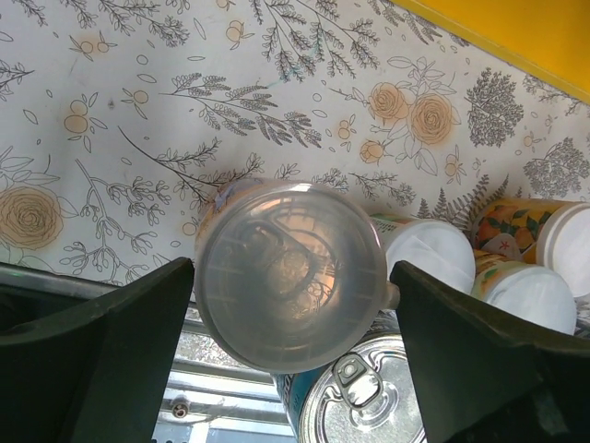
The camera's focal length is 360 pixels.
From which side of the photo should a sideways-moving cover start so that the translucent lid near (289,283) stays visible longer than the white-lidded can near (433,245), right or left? Right.
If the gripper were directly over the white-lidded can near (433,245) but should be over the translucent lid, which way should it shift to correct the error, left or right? Left.
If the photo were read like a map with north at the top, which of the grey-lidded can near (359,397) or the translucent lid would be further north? The translucent lid.
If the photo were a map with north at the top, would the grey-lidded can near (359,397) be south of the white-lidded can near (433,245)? Yes.
